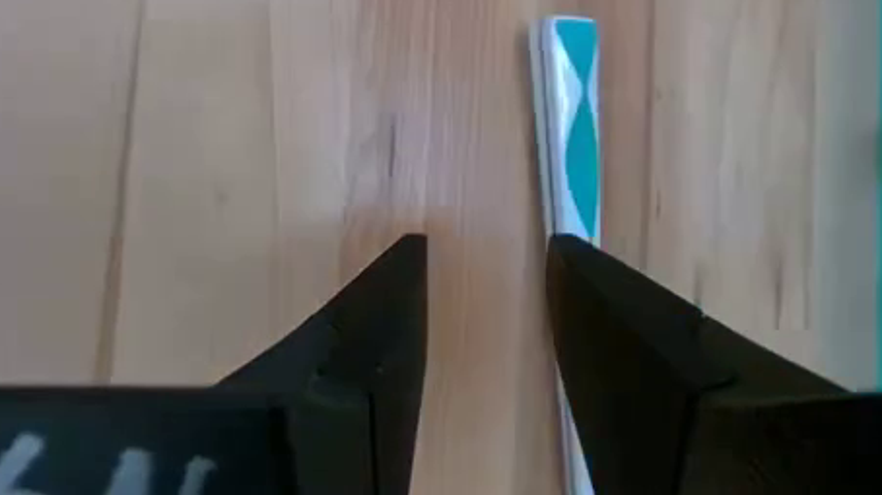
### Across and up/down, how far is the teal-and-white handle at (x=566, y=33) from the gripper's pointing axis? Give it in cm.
2.1 centimetres to the right, 3.0 centimetres up.

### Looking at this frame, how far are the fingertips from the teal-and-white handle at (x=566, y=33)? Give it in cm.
6.4 centimetres.

